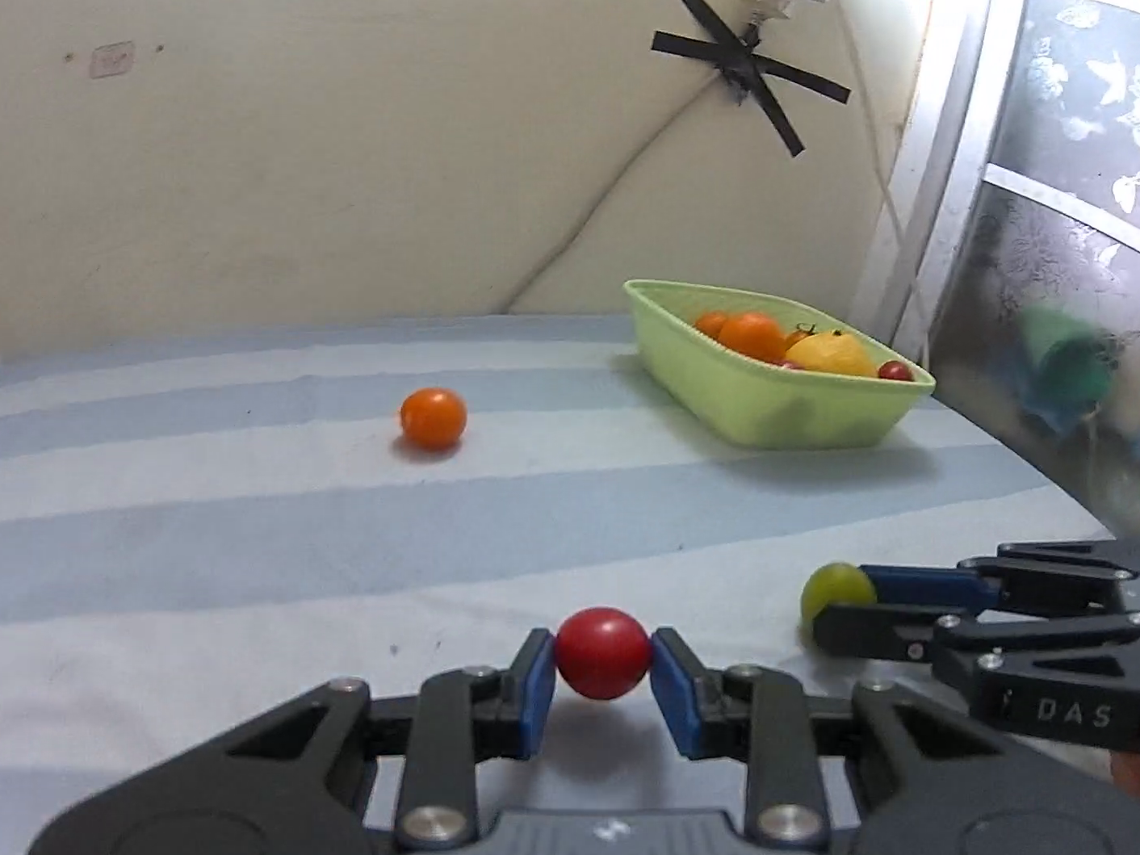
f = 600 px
Where should a text box go to avoid covering the light green basket near [765, 408], left or right? Answer in JSON. Answer: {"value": "left"}
If this were one lens of a stereo pair, which would show the smaller disparity between left and right images: the small red tomato near [601, 652] or the orange tomato near [432, 417]? Answer in JSON. Answer: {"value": "the orange tomato"}
Moving straight from the camera at a steady speed, which of the orange tomato near [432, 417] or the small red tomato near [601, 652] would be reached later? Answer in JSON. Answer: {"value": "the orange tomato"}
